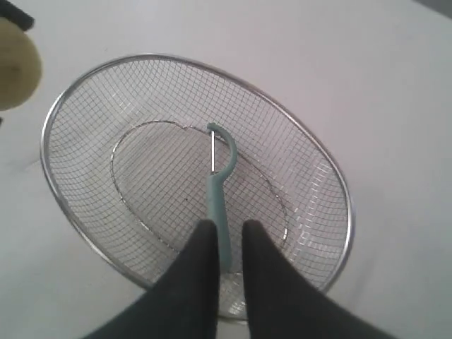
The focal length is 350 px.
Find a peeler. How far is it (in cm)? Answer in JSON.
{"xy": [217, 191], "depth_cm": 36.3}
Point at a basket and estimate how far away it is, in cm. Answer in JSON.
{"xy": [346, 205], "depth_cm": 31.2}
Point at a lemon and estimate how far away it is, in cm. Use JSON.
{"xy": [14, 63], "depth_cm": 18.9}
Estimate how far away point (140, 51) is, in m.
0.456
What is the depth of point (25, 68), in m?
0.195
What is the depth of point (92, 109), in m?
0.391
